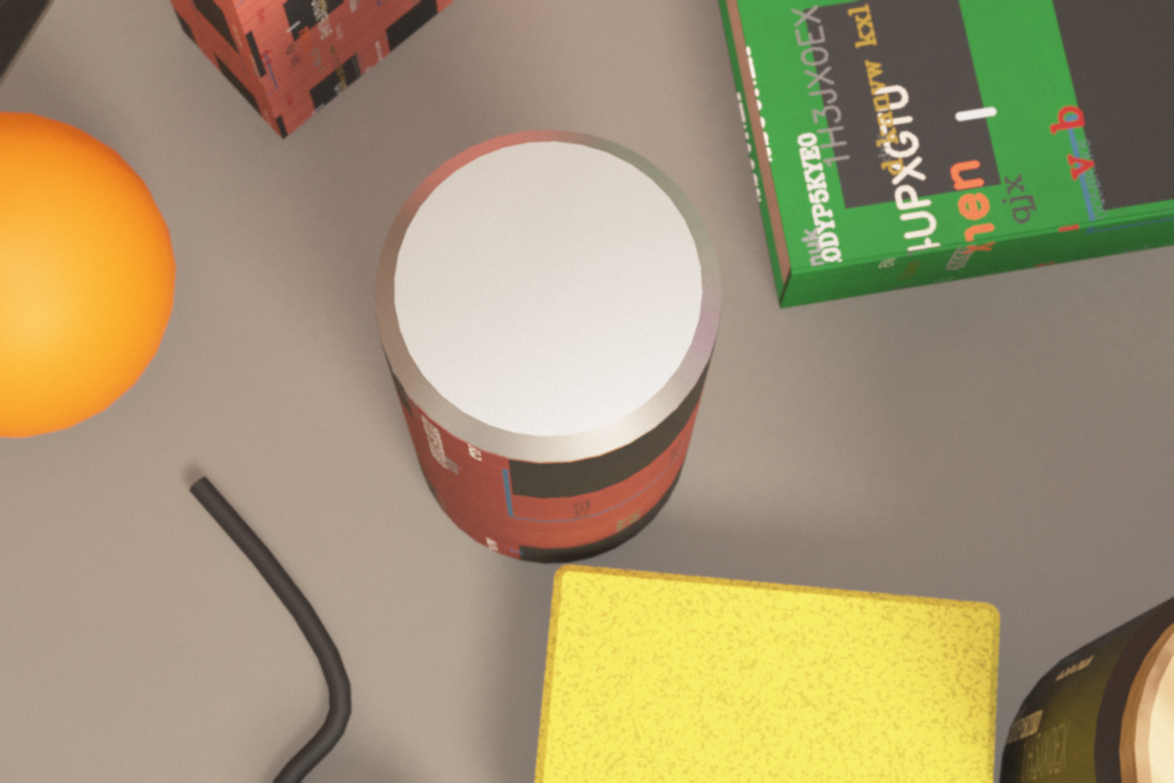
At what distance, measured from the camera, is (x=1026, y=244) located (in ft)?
1.66

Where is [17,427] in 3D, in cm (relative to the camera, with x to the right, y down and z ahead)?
(-12.8, 0.8, 47.4)

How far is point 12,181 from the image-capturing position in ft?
1.50

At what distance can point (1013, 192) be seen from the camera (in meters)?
0.50

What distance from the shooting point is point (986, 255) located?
508 millimetres

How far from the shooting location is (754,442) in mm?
514

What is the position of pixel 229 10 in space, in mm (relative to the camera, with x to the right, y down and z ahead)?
(-79, -84, 463)

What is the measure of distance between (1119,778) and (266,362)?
23.1cm

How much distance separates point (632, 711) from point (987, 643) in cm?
8.2

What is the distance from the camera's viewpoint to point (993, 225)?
1.633 ft

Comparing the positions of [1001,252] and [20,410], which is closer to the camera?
[20,410]

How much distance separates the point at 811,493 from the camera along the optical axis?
51.1cm

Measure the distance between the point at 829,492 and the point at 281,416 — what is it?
135 millimetres

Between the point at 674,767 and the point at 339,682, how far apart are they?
8.3cm

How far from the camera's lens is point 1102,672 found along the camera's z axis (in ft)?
1.36

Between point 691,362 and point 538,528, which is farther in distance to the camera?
point 538,528

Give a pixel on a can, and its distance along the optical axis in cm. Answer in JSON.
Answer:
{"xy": [549, 339], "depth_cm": 39.4}

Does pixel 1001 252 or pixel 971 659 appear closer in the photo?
pixel 971 659
